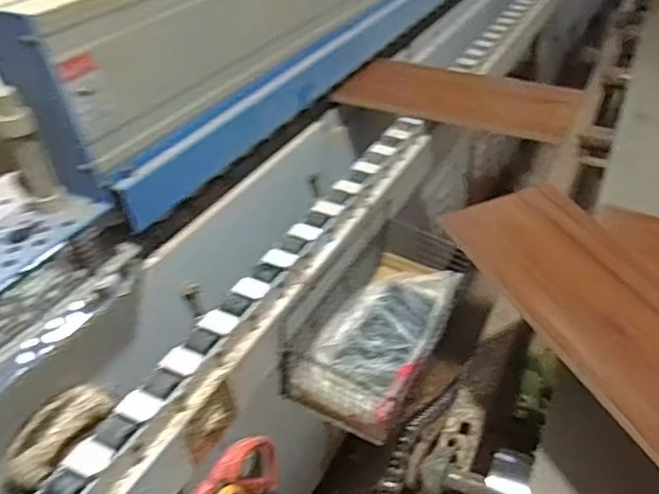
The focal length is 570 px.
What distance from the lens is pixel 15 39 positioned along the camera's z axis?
497 millimetres

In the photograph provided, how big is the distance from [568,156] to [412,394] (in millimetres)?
755

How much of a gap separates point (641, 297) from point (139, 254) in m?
0.523

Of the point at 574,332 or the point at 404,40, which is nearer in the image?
the point at 574,332

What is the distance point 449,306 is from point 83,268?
402 mm

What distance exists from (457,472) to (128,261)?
463 mm

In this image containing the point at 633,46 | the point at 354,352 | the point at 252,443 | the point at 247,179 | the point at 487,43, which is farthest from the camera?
the point at 633,46

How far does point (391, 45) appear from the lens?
3.454 ft

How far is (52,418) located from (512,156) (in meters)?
1.889

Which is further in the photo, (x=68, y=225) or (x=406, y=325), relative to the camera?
(x=406, y=325)

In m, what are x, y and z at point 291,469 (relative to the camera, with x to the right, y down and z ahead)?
(-0.068, 0.435, 1.129)

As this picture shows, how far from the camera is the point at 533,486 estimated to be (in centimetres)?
60.8

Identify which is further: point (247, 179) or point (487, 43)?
point (487, 43)

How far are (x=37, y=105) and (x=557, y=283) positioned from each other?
499mm

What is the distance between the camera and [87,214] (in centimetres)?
58.6

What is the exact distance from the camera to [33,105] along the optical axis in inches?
21.06

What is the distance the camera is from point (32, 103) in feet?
1.750

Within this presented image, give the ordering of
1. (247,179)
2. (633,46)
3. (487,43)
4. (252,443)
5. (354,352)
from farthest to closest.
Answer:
(633,46) → (487,43) → (247,179) → (354,352) → (252,443)

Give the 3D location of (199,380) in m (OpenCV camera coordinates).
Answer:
(-0.109, 0.116, 0.515)

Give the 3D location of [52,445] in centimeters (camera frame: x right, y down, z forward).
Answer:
(-24.4, 17.9, 55.6)

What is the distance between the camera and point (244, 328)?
0.557m

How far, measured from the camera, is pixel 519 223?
61.6cm

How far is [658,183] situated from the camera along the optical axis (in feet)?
3.538
